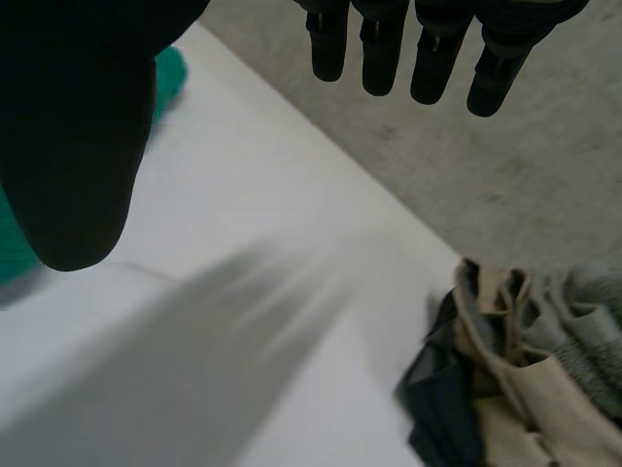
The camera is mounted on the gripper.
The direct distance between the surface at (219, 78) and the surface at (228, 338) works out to 44.3 cm.
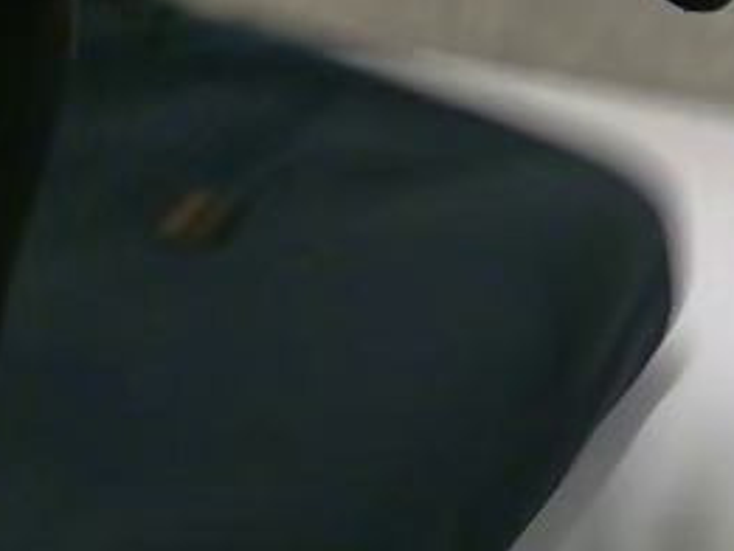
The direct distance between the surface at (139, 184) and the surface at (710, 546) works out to 15.8 cm.
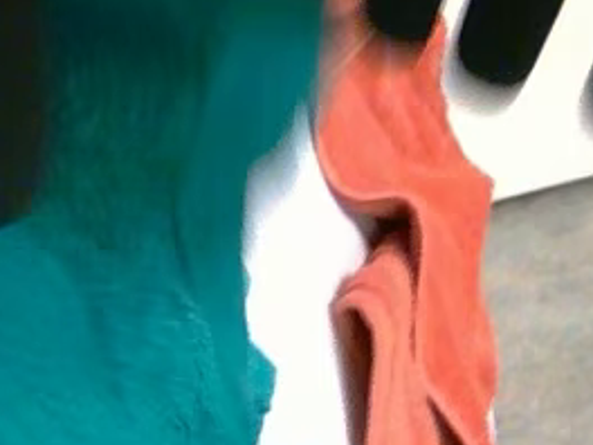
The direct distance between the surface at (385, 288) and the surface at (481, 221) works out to 20.7 cm.
